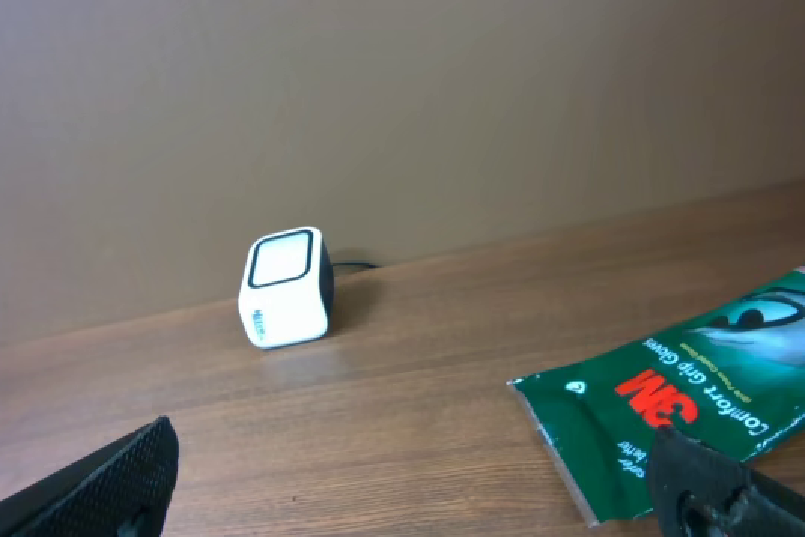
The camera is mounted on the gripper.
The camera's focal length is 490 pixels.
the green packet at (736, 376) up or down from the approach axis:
Down.
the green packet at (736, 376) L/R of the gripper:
Right.
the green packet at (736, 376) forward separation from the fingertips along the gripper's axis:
7.0in.
